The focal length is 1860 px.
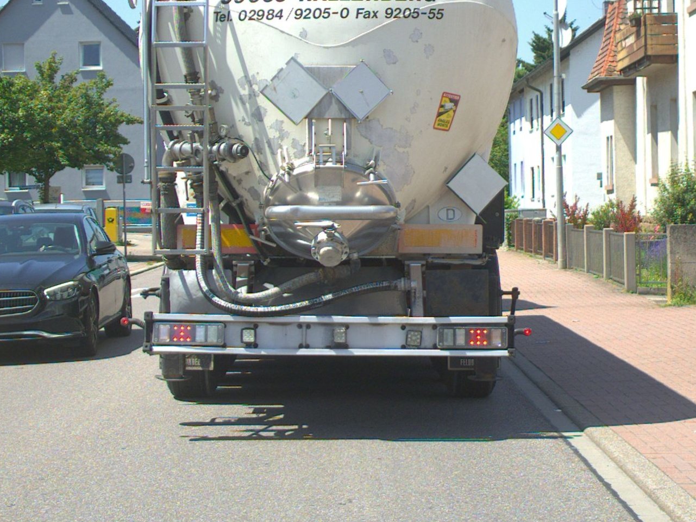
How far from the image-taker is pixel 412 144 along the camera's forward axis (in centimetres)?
1160

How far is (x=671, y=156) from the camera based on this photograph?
44.0 meters

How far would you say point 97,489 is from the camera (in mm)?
9919

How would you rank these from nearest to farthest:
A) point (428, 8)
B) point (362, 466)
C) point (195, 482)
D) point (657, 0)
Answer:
point (195, 482) → point (362, 466) → point (428, 8) → point (657, 0)

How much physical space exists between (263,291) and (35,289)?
6816mm

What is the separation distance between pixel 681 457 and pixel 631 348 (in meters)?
7.57

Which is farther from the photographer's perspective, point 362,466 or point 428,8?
point 428,8

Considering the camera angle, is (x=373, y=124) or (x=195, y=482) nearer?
(x=195, y=482)

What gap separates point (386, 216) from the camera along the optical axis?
36.8 ft

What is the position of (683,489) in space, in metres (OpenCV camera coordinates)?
(1.74, 1.18, 9.68)

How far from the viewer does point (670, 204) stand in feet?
144

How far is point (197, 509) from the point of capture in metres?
9.17

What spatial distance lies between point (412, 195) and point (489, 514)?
3116mm

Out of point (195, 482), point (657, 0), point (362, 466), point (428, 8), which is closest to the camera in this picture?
point (195, 482)

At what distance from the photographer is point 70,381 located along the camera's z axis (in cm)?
1629

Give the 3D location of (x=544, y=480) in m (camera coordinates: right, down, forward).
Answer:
(1.08, 1.20, 10.21)

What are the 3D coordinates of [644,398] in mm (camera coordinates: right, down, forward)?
(2248, 1036, 14119)

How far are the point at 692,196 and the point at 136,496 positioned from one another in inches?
1105

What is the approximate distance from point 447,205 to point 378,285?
690 mm

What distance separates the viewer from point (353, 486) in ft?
32.8

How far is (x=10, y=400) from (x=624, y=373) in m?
5.24

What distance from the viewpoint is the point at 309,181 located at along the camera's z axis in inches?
450

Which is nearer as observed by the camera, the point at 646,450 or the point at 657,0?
the point at 646,450
